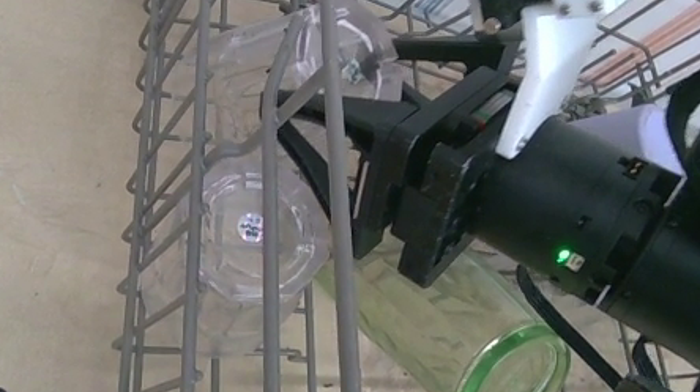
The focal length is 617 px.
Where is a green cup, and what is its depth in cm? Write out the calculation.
Pixel: (467, 348)
Edges: (413, 377), (503, 280)
Size in pixels = √((503 − 413)² + (377 − 280)²) = 132 px
Physical size ≈ 6.6 cm
Distance from the camera = focal length × physical size ÷ size in pixels = 617 × 6.6 ÷ 132 = 30.8 cm
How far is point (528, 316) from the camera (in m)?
0.282
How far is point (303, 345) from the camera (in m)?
0.402
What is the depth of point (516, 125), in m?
0.209
